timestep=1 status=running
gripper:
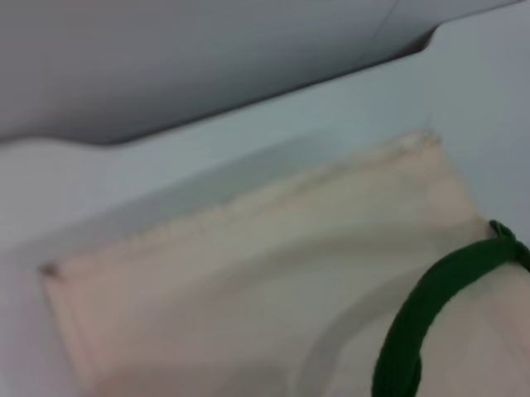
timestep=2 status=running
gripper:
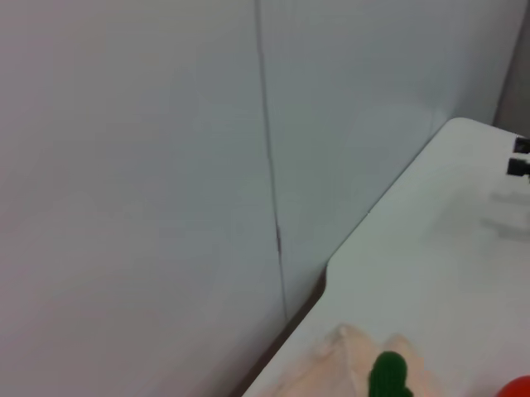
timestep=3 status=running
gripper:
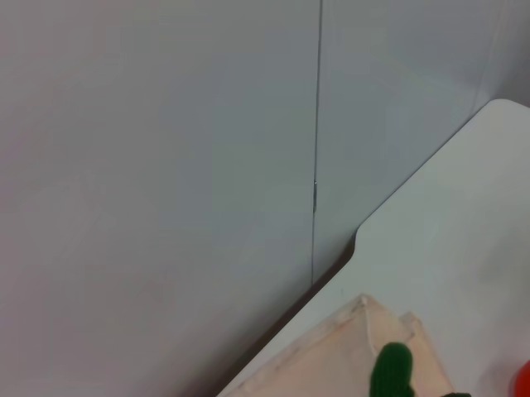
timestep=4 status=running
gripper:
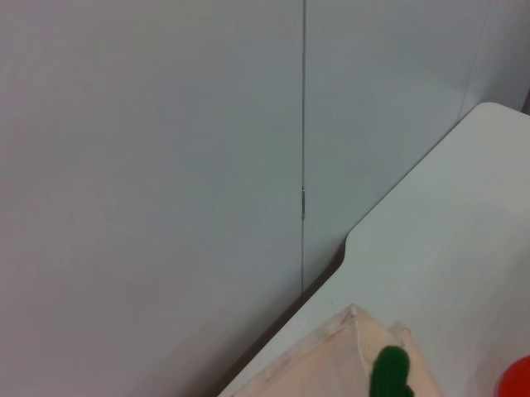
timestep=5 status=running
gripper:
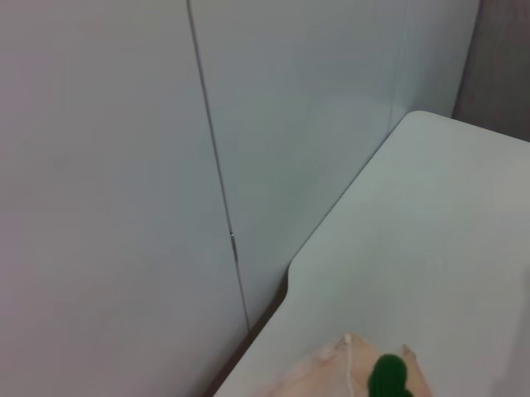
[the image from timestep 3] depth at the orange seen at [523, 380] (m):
0.50
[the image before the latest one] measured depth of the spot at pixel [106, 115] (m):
0.29
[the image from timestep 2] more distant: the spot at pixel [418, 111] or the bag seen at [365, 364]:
spot at pixel [418, 111]
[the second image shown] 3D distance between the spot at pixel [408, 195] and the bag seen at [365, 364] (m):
0.28
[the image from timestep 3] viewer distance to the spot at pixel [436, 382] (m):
0.53
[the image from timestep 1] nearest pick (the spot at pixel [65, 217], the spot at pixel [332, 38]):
spot at pixel [65, 217]
